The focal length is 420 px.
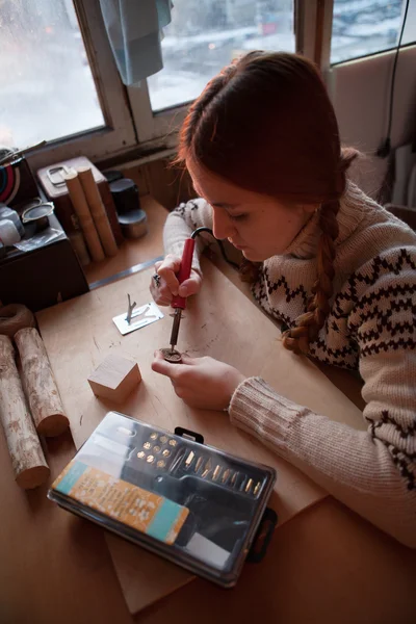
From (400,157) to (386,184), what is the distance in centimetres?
12

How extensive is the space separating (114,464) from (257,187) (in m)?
0.45

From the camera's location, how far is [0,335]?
856 mm

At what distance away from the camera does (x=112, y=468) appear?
60 cm

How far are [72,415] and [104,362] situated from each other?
0.10 m

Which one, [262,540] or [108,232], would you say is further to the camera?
[108,232]

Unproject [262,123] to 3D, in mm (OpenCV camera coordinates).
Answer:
(73, -252, 565)

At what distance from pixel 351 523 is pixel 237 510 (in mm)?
162

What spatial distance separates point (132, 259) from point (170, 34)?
0.68 metres

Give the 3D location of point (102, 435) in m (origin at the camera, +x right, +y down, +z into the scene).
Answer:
(-0.16, 0.19, 0.64)

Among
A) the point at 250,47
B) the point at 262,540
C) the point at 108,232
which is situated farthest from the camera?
the point at 250,47

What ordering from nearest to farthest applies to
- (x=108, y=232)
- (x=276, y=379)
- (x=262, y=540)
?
(x=262, y=540) → (x=276, y=379) → (x=108, y=232)

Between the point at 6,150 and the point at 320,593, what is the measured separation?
1101 millimetres

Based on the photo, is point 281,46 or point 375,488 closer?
point 375,488

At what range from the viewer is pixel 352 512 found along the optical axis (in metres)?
0.58

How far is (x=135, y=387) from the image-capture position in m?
0.75

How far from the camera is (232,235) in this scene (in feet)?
2.41

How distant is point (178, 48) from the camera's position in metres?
1.26

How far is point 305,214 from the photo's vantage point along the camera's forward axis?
2.35 ft

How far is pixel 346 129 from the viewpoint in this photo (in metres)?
1.57

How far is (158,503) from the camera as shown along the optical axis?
554 mm

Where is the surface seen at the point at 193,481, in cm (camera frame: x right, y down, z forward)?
(-2, 23, 57)

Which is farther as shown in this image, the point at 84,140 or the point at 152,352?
the point at 84,140
